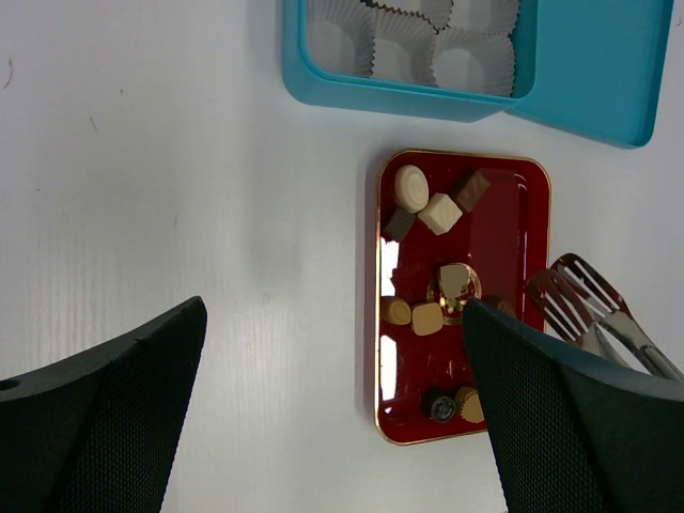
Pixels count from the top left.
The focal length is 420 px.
Input: From the wrist camera's view, which side of the lid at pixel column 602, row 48 faces toward the gripper: left or right?
A. left
B. right
Output: A. left
Input: With the camera's rightward direction counted as positive, is the sideways correction the gripper needs to line up with the lid positive or negative?
A. negative
B. positive
Output: B. positive
Input: After a left-right mirror of this image, would the part of the red tray at pixel column 499, row 239 sit in the right or left half?
A. left
B. right
Output: A. left
